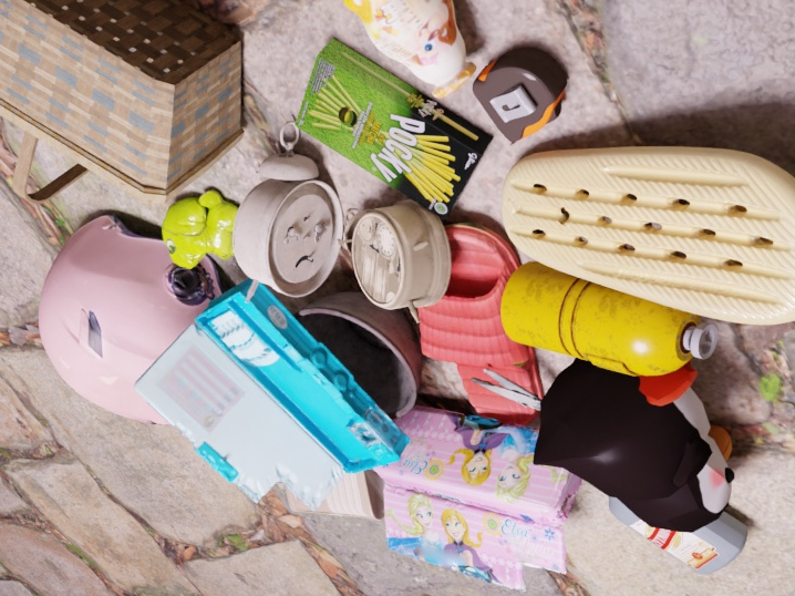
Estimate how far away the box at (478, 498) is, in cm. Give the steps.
Opposite edges: (375, 471), (566, 514)
Physical size ≈ 18.9 cm
Apparent size = √((566 − 375)² + (514 − 471)²) = 196 px
Focal length ≈ 1020 px
Depth = focal length × physical size ÷ apparent size = 1020 × 18.9 ÷ 196 = 98.4 cm
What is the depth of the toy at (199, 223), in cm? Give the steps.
Opposite edges: (193, 195), (193, 267)
Physical size ≈ 7.2 cm
Apparent size = 267 − 195 = 72 px
Depth = focal length × physical size ÷ apparent size = 1020 × 7.2 ÷ 72 = 102.0 cm
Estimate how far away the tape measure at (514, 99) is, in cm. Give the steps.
Opposite edges: (487, 114), (562, 63)
Physical size ≈ 6.4 cm
Apparent size = √((562 − 487)² + (114 − 63)²) = 91 px
Depth = focal length × physical size ÷ apparent size = 1020 × 6.4 ÷ 91 = 71.7 cm
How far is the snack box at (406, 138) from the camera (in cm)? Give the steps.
Opposite edges: (309, 78), (470, 178)
Physical size ≈ 15.1 cm
Apparent size = √((470 − 309)² + (178 − 78)²) = 190 px
Depth = focal length × physical size ÷ apparent size = 1020 × 15.1 ÷ 190 = 81.1 cm
